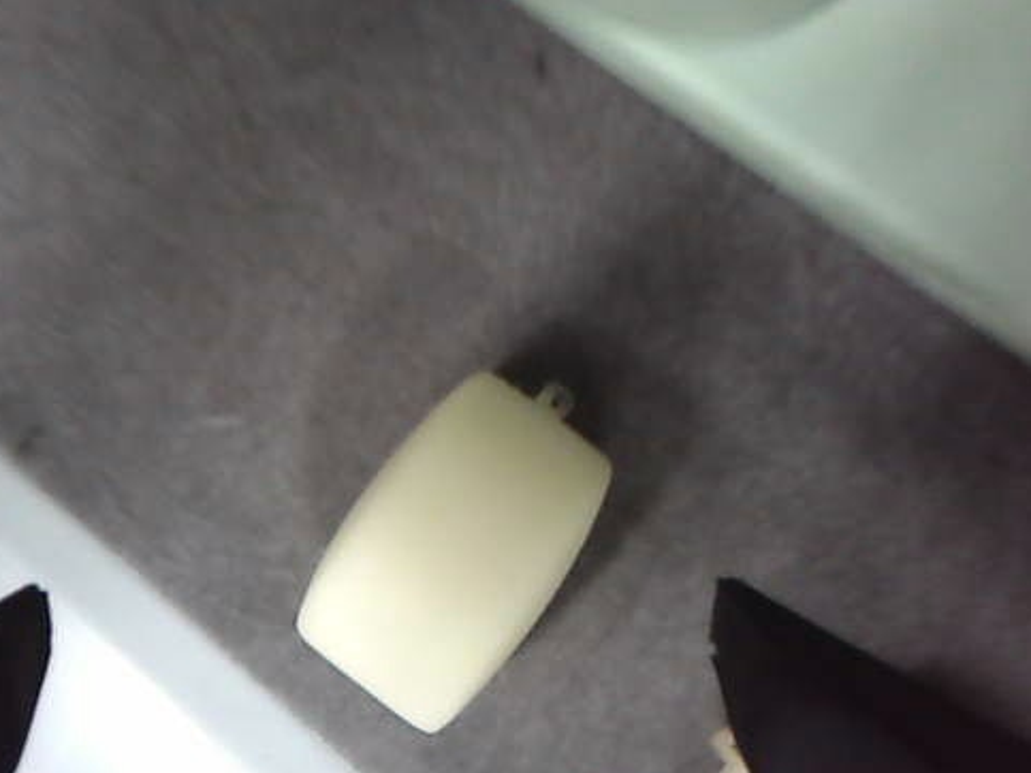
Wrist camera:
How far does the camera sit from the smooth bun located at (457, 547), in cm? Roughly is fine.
Somewhere near 16 cm.
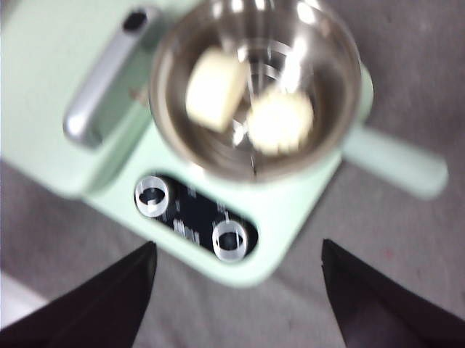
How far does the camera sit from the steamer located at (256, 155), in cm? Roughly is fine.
Somewhere near 26 cm.
